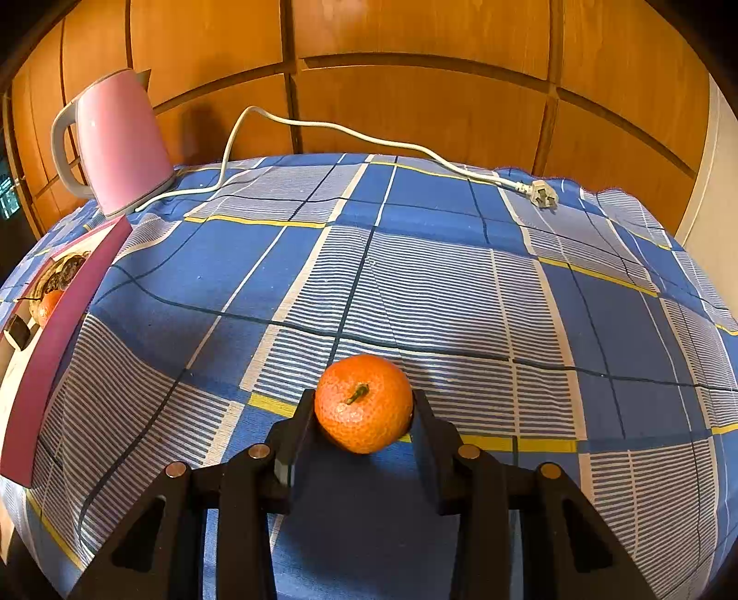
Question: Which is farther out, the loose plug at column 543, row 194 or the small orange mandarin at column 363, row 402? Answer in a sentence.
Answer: The loose plug is more distant.

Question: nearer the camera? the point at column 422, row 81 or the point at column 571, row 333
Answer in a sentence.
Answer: Pretty sure it's the point at column 571, row 333.

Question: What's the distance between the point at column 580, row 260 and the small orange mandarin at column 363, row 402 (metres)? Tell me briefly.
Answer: About 0.234 m, straight-line.

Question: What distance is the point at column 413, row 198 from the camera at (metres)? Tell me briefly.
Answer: Estimated at 0.252 m.

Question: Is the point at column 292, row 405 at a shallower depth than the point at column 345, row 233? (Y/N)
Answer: Y.

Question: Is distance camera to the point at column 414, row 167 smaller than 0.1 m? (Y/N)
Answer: N.

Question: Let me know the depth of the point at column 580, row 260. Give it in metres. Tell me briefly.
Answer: Roughly 0.195 m from the viewpoint.

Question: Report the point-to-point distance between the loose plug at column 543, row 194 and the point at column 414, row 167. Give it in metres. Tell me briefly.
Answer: Roughly 0.159 m in a straight line.

